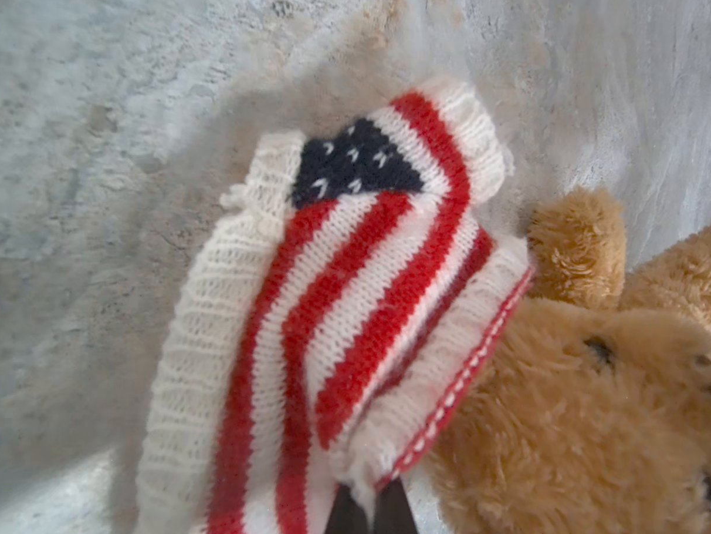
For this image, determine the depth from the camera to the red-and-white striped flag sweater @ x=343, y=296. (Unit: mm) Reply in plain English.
The depth is 94 millimeters.

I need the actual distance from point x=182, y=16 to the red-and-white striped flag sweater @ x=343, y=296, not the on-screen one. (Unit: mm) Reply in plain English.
Somewhere around 81 millimeters.

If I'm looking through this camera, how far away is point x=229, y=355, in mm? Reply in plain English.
Maybe 98 millimeters.

